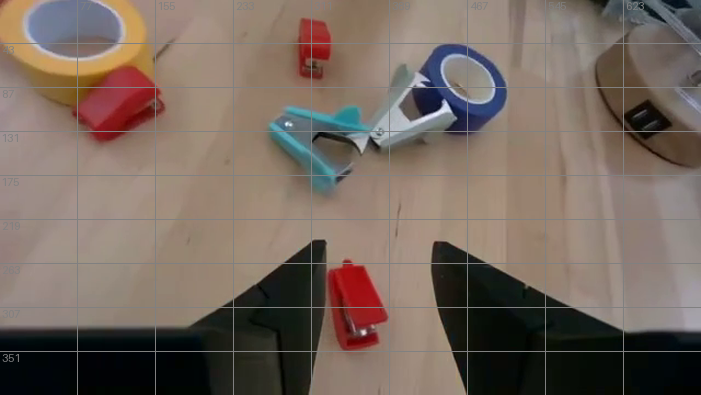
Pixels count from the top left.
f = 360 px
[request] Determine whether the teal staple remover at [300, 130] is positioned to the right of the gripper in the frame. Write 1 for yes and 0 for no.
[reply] 0
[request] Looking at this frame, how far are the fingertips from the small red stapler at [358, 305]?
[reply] Around 2.3 inches
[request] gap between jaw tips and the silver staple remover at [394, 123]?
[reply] Around 5.0 inches
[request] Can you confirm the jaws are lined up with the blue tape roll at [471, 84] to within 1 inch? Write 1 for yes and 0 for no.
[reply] 0
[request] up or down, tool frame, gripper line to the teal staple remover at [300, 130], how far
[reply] Up 0.8 inches
